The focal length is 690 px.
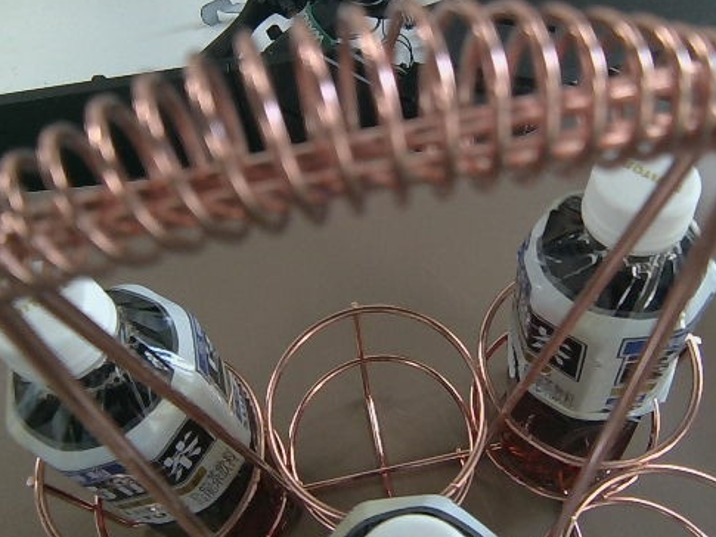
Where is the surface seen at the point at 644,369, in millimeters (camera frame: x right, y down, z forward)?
(51, 18, 122)

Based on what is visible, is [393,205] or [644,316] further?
[393,205]

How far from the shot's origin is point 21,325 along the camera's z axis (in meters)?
0.079

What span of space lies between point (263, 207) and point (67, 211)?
1.9cm

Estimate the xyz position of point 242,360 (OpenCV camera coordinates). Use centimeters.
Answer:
(-6.7, 5.4, 40.5)

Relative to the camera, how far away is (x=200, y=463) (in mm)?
232

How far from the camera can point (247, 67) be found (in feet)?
0.209

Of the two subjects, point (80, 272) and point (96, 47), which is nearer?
point (80, 272)

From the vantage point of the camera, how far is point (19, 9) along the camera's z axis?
0.727 m

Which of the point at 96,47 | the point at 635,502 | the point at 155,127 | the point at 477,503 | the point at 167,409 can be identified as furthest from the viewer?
the point at 96,47

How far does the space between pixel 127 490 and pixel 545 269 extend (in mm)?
150

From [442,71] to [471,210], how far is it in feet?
1.270

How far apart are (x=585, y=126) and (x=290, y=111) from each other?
17.48 inches

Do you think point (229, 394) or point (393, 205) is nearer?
point (229, 394)

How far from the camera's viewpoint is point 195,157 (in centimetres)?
7.4

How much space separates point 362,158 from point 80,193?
0.028 metres

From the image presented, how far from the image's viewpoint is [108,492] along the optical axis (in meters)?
0.220

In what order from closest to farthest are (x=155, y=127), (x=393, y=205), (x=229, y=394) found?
1. (x=155, y=127)
2. (x=229, y=394)
3. (x=393, y=205)

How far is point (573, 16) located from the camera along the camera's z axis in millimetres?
65

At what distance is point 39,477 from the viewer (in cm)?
26.0

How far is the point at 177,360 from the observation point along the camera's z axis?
0.208 metres

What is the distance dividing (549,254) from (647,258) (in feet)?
0.099

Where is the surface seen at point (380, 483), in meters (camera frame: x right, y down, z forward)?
(0.012, 0.113, 0.364)
